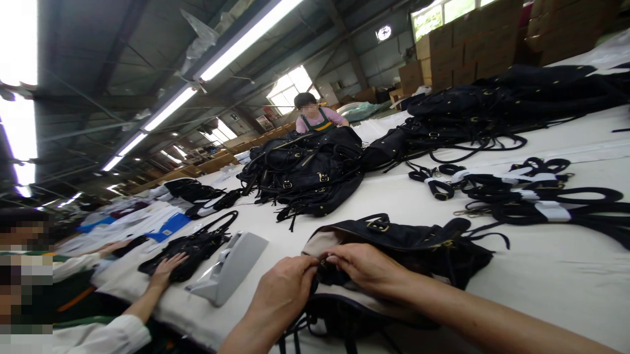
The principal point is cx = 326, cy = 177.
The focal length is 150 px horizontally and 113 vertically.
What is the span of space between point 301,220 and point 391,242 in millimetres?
388

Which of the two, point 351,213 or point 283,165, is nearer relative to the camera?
point 351,213

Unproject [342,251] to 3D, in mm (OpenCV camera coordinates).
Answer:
(26, 157, 246)

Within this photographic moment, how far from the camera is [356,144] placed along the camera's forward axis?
2.889ft

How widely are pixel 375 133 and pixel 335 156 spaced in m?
0.594

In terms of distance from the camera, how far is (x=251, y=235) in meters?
0.504

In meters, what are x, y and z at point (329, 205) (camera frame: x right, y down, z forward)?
(0.012, 0.128, 0.516)

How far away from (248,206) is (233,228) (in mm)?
183

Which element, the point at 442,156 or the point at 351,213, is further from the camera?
the point at 442,156

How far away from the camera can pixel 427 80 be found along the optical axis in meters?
3.321

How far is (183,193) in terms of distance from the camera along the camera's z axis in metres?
1.146

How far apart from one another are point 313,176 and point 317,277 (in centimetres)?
43.5

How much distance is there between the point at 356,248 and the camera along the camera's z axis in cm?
23.5

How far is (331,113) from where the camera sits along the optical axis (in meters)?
1.525

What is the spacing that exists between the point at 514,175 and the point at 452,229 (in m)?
0.317

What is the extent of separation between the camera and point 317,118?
149.7 cm

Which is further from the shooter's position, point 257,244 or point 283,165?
point 283,165

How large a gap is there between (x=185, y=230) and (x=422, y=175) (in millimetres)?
1362

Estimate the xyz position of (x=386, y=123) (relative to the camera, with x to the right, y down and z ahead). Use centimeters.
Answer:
(49.1, -57.1, 124.4)

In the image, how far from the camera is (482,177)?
1.297ft

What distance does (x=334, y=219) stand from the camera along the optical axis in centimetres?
50.7
